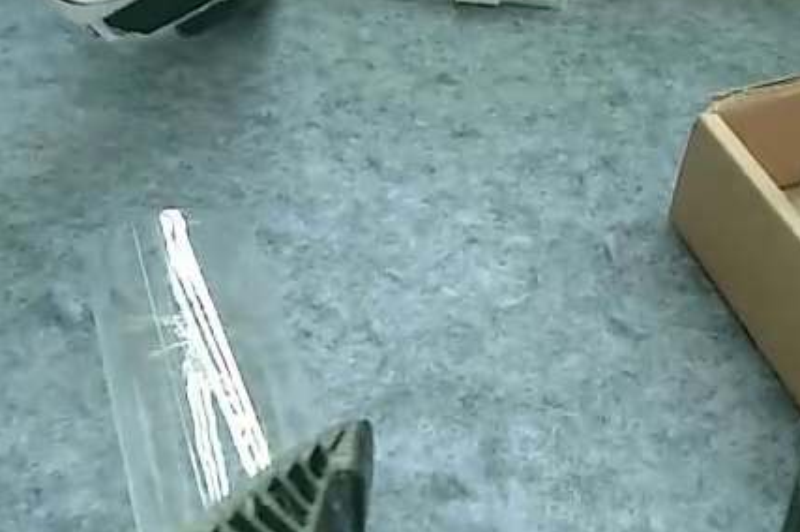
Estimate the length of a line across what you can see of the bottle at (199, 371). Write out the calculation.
True span ≈ 4.6 cm
Edges: (109, 391), (292, 351)
Apparent span = √((292 - 109)² + (391 - 351)²) = 187 px
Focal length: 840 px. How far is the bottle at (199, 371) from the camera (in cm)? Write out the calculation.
Depth = focal length × true span / apparent span = 840 × 4.6 / 187 = 20.7 cm
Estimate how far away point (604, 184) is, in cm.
26.1
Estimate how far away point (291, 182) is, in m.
0.26
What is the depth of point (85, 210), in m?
0.25
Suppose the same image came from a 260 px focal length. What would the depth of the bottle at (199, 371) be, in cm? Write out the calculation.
Depth = focal length × true span / apparent span = 260 × 4.6 / 187 = 6.4 cm
